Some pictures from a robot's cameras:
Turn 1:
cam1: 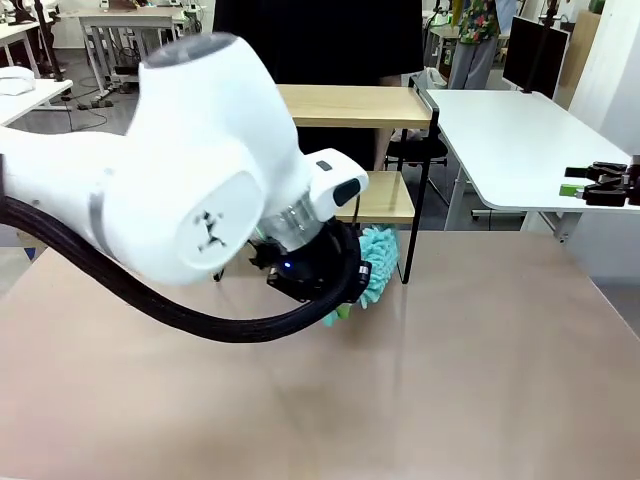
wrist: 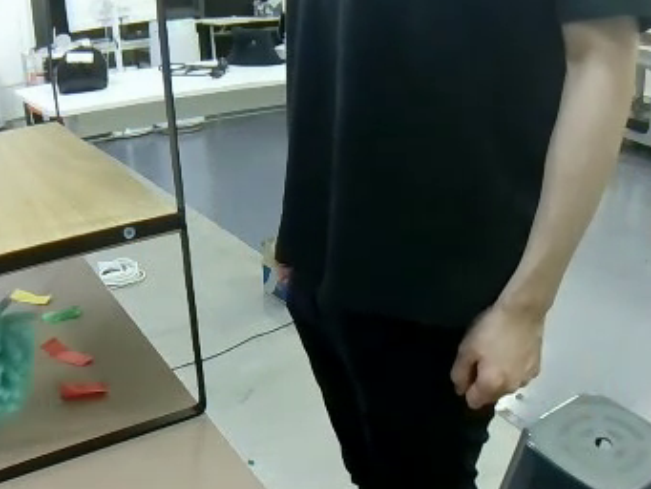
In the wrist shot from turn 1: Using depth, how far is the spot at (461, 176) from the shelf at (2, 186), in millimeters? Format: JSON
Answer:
{"answer_mm": 382}
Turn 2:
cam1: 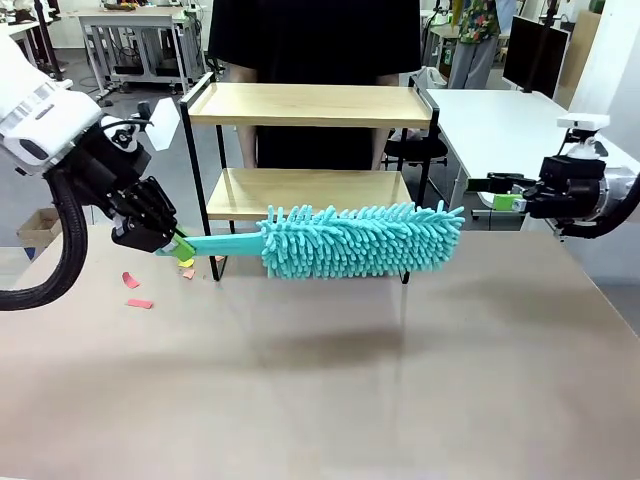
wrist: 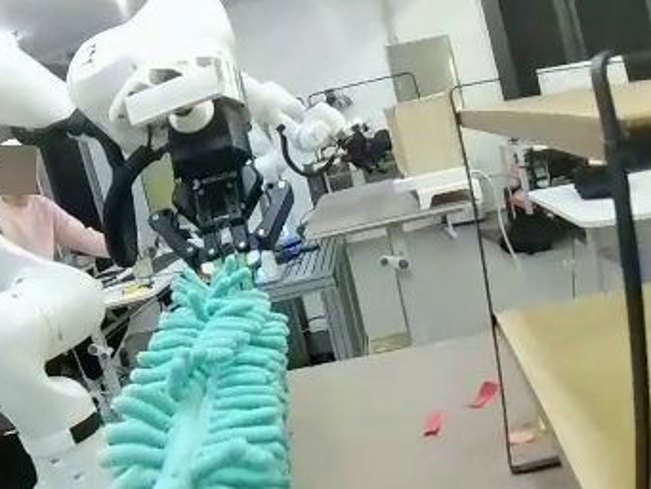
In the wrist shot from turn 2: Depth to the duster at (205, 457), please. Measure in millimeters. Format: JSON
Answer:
{"answer_mm": 216}
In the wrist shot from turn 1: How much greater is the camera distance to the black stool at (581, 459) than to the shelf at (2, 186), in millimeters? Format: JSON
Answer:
{"answer_mm": 549}
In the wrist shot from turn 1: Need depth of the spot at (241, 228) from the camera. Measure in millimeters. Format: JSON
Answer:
{"answer_mm": 3164}
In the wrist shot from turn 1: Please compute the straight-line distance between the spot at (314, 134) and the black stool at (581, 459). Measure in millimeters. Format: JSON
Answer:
{"answer_mm": 740}
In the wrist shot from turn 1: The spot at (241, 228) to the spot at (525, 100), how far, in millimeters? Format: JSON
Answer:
{"answer_mm": 2672}
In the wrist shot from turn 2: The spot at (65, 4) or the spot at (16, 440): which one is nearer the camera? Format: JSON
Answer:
{"answer": "spot at (16, 440)"}
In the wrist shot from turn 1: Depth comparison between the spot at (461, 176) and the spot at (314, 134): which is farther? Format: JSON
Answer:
{"answer": "spot at (314, 134)"}
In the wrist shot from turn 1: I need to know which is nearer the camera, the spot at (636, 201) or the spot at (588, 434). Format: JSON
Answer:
{"answer": "spot at (588, 434)"}
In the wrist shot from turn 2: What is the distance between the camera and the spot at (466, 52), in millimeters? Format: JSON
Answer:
{"answer_mm": 5816}
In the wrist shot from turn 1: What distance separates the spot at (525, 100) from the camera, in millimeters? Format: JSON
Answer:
{"answer_mm": 550}
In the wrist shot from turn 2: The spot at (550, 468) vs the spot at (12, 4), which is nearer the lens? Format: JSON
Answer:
{"answer": "spot at (550, 468)"}
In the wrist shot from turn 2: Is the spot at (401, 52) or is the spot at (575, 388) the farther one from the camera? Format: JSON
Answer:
{"answer": "spot at (401, 52)"}
